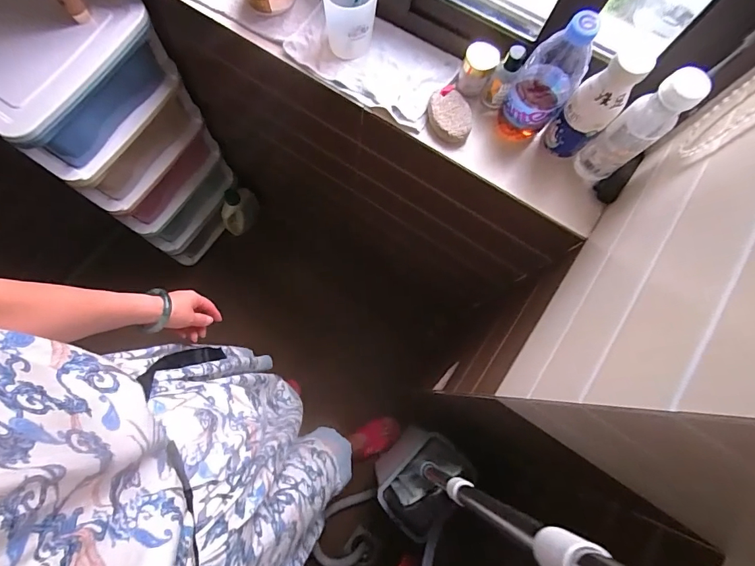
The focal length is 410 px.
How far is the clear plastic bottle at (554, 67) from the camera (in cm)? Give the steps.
Opposite edges: (597, 13), (503, 136)
Actual span ≈ 20.3 cm
Apparent span = √((597 − 503)² + (136 − 13)²) = 155 px
Depth = focal length × actual span ÷ apparent span = 410 × 20.3 ÷ 155 = 53.7 cm
